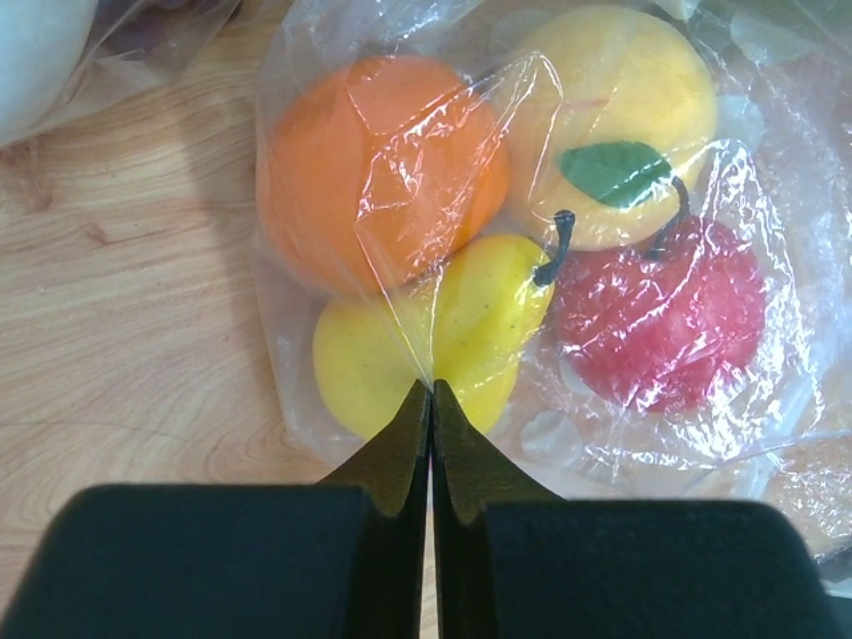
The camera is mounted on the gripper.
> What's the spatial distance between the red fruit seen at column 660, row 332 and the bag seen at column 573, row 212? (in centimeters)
5.6 centimeters
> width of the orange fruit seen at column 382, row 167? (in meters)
0.076 meters
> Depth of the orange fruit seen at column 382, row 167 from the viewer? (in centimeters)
14.2 centimeters
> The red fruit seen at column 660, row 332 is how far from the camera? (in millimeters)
183 millimeters
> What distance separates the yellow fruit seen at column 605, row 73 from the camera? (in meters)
0.162 meters
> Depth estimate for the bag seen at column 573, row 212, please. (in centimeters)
16.4 centimeters
